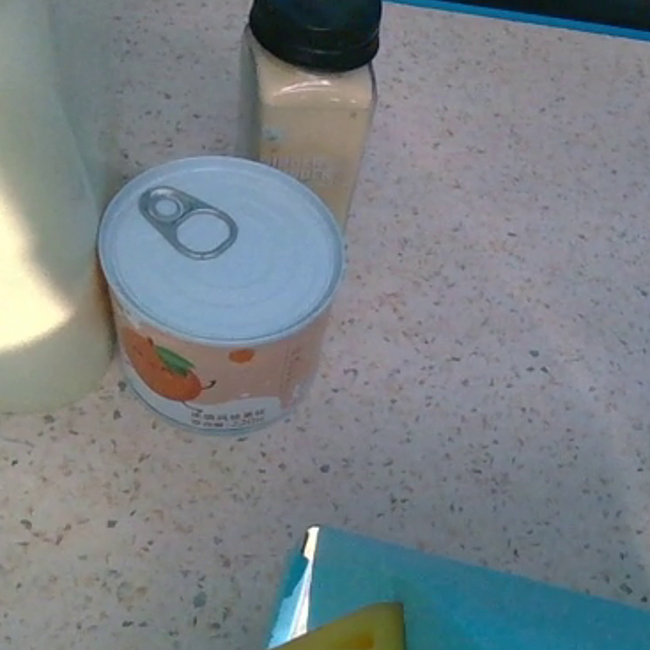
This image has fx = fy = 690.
Q1. will need to grip the can, how wide is it
Options: 5.0 inches | 2.7 inches
A1. 2.7 inches

